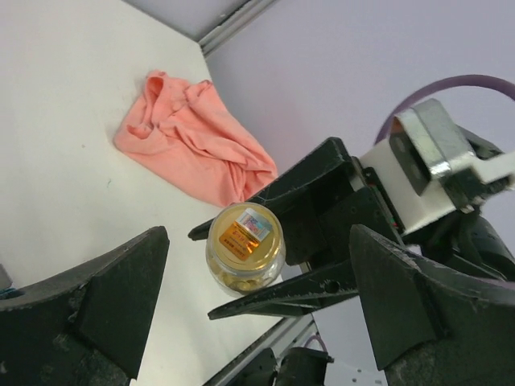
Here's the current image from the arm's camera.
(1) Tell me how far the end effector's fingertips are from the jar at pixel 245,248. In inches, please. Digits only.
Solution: 0.8
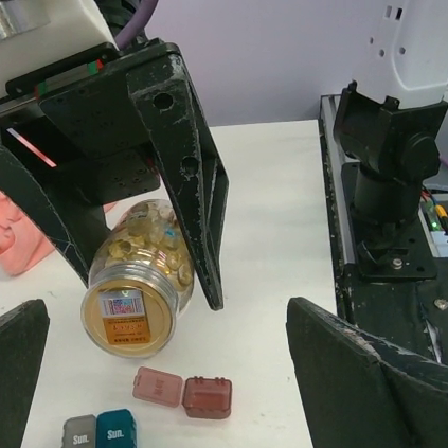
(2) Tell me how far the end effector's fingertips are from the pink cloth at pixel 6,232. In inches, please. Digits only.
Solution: 16.8
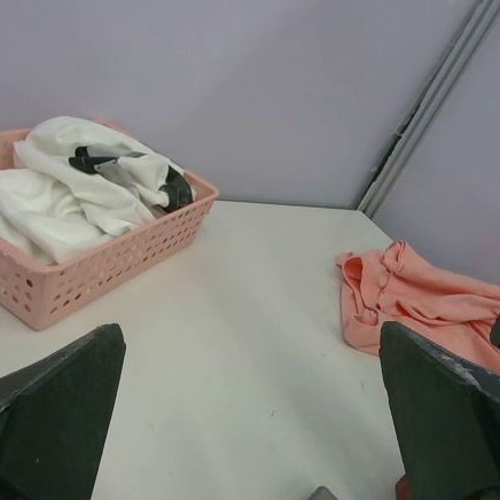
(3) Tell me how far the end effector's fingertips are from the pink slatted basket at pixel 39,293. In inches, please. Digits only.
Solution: 11.4
